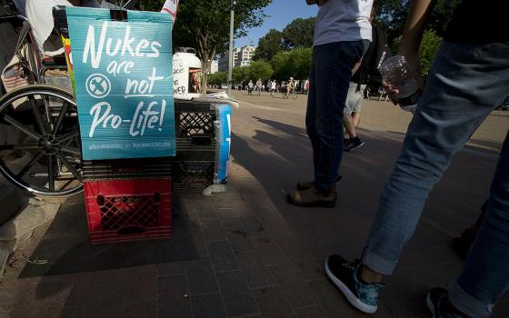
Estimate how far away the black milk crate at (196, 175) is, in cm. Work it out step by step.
Opposite edges: (172, 175), (214, 175)
Physical size ≈ 35.3 cm
Size in pixels = 214 − 172 = 42 px
Focal length ≈ 290 px
Distance from the camera = focal length × physical size / size in pixels = 290 × 35.3 / 42 = 243.7 cm
